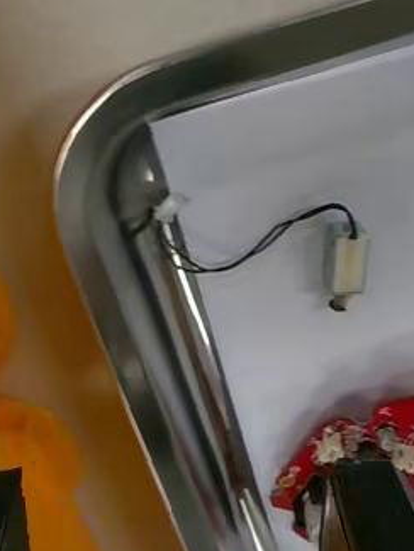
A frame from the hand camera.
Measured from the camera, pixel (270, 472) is 258 millimeters away.
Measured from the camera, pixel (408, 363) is 243 millimeters away.
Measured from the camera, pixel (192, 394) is 229 millimeters away.
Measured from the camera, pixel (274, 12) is 181 millimeters away.
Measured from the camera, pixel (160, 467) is 213 millimeters away.
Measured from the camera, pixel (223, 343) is 229 millimeters away.
